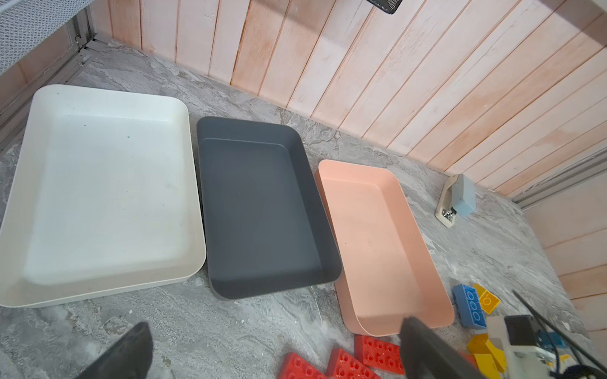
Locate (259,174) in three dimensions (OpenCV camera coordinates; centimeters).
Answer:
(-7.9, -2.3, 42.7)

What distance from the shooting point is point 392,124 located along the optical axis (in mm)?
646

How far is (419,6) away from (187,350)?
606 millimetres

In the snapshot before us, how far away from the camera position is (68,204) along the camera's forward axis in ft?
0.897

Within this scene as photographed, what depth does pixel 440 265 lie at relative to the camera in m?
0.520

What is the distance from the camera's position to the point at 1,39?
18.5 cm

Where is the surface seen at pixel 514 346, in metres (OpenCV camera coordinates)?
(0.228, 0.161, 0.303)

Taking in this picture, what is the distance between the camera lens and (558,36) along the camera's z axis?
51.7 centimetres

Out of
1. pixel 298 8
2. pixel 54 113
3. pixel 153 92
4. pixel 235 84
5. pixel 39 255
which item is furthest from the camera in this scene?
pixel 235 84

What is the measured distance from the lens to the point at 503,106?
2.043 ft

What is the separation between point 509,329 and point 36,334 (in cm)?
49.7

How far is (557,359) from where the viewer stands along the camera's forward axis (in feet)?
0.937

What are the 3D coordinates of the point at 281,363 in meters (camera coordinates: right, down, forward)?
(-0.028, 0.197, 0.302)

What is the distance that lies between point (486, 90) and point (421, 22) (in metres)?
0.223

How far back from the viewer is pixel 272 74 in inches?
21.30

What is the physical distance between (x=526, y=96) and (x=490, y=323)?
505mm

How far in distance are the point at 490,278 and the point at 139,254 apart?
0.655 m

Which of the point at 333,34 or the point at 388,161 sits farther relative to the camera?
the point at 388,161

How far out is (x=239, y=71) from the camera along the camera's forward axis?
53.3 centimetres

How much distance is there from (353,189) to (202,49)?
1.336 feet

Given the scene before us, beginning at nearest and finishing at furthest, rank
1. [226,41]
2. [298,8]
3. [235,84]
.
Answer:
[298,8]
[226,41]
[235,84]

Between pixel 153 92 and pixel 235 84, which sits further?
pixel 235 84

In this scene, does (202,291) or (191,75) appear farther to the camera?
(191,75)
